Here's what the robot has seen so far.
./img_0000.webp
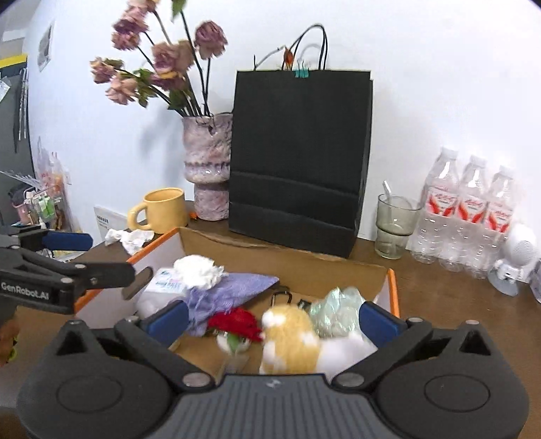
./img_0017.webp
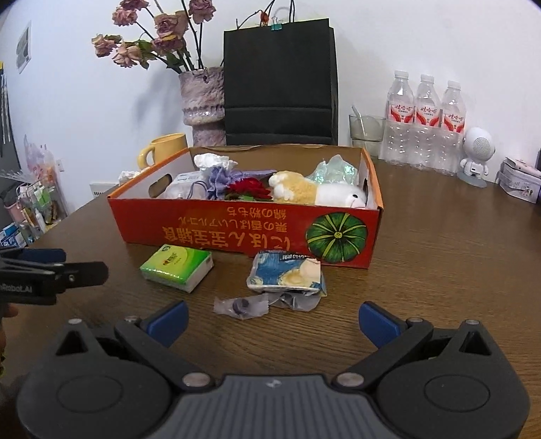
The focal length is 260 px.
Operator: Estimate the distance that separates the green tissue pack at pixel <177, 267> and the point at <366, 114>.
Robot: roughly 55.8 cm
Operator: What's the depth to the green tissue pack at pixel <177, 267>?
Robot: roughly 24.9 cm
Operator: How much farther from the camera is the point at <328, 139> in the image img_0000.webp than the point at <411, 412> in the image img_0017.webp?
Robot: 36.8 cm
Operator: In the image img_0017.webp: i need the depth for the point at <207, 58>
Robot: roughly 65.0 cm
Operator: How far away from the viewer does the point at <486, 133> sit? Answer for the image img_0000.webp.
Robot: roughly 34.8 cm
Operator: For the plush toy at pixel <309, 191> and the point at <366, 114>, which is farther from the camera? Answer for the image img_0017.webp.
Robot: the point at <366, 114>
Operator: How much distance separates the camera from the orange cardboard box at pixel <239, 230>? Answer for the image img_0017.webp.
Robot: roughly 27.2 cm
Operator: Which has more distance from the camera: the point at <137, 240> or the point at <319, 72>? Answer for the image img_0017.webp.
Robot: the point at <319, 72>
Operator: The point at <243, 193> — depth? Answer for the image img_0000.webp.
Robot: roughly 51.8 cm
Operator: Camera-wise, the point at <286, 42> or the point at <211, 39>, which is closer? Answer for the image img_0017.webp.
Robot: the point at <286, 42>
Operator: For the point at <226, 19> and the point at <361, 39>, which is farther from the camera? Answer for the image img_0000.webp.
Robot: the point at <226, 19>
